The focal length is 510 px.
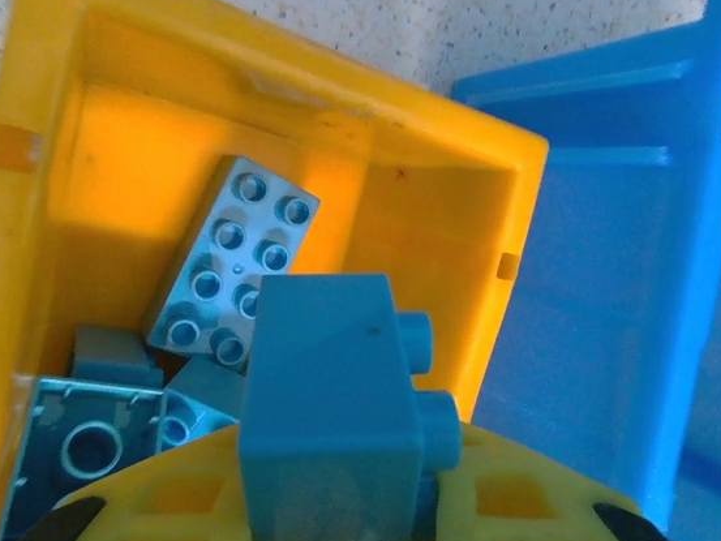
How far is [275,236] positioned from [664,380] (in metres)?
0.112

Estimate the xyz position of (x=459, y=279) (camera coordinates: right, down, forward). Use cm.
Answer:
(2.7, 0.2, 14.0)

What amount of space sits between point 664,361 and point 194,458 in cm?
10.9

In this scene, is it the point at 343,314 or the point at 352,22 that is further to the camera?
the point at 352,22

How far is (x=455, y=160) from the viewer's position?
0.443ft

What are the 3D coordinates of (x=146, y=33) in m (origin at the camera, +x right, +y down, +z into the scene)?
(-0.037, -0.041, 0.085)

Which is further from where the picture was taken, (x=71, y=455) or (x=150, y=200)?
(x=150, y=200)

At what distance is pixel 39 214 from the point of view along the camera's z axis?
83 mm

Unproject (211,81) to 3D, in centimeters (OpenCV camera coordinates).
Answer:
(-3.3, -4.2, 11.1)

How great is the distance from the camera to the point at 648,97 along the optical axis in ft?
0.415

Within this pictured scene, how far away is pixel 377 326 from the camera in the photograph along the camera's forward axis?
0.071 m

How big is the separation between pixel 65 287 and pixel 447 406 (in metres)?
0.131

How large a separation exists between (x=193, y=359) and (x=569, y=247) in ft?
0.384

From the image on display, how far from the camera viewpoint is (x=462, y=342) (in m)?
0.137

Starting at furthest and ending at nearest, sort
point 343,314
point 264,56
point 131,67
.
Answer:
1. point 131,67
2. point 264,56
3. point 343,314

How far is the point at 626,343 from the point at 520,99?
81 mm

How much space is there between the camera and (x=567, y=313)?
152mm

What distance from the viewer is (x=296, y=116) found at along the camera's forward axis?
0.131m

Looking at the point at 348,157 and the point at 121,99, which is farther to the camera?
the point at 348,157

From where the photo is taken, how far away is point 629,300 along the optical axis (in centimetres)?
13.3

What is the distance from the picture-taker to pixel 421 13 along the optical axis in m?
0.195

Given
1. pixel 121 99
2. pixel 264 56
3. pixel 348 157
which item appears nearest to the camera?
pixel 264 56
